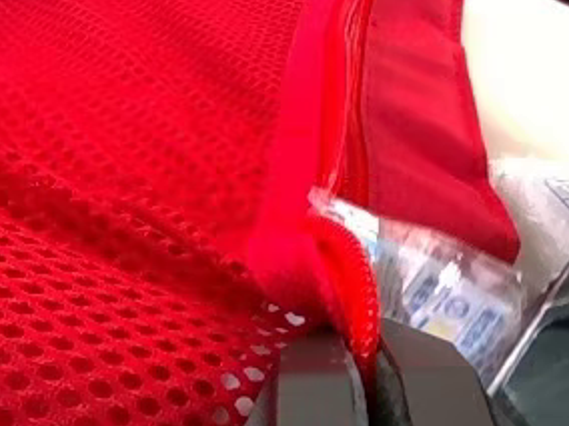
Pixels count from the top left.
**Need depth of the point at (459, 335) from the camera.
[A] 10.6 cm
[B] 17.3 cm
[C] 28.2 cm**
[A]

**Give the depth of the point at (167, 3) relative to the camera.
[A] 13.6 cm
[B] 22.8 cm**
[B]

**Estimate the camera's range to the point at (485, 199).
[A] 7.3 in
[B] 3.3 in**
[A]

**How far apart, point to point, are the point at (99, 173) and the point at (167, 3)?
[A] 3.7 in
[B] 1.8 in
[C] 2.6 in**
[A]

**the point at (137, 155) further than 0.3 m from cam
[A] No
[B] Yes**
[A]

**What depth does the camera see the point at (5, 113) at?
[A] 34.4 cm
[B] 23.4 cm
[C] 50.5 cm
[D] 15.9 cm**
[D]

